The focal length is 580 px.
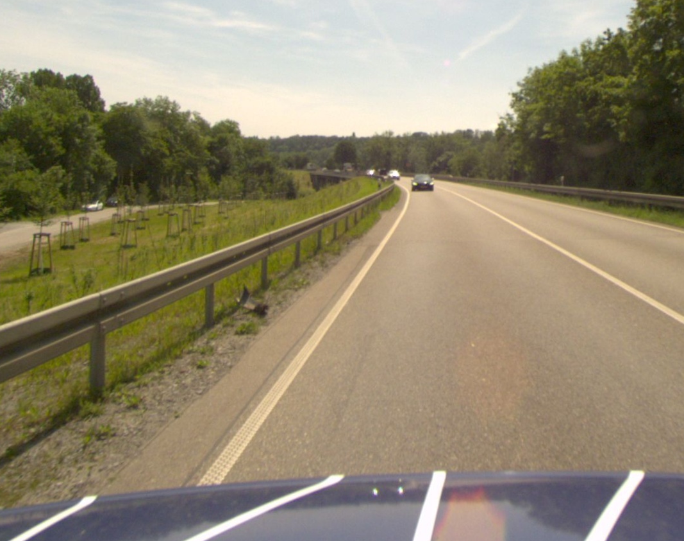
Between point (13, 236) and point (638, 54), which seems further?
point (13, 236)

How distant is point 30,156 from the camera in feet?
243

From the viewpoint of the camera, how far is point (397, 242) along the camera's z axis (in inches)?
566

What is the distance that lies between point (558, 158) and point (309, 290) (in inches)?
1500

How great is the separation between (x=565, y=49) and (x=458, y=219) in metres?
24.4

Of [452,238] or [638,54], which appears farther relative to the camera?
[638,54]

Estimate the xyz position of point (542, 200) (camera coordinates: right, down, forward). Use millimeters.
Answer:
(10785, -3581, 29384)

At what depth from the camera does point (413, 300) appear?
7.87 meters

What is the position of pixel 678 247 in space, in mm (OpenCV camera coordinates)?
(7156, -421, 11368)

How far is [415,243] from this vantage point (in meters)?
13.9

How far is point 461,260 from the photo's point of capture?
1111 cm

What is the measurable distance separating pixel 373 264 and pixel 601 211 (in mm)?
13736

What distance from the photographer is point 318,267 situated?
35.6ft

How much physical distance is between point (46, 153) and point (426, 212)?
6834 centimetres

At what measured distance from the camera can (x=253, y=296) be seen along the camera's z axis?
27.6 ft

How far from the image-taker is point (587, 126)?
94.6 ft

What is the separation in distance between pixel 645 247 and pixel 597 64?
2222 centimetres

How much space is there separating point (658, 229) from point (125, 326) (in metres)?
14.3

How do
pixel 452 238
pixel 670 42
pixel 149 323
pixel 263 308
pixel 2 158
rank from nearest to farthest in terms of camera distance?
pixel 149 323
pixel 263 308
pixel 452 238
pixel 670 42
pixel 2 158

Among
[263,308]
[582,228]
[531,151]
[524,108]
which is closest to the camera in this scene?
[263,308]

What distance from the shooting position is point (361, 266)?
36.0 feet

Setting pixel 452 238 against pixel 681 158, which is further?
pixel 681 158

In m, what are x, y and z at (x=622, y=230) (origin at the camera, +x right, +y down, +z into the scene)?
(7.68, -1.01, 14.79)
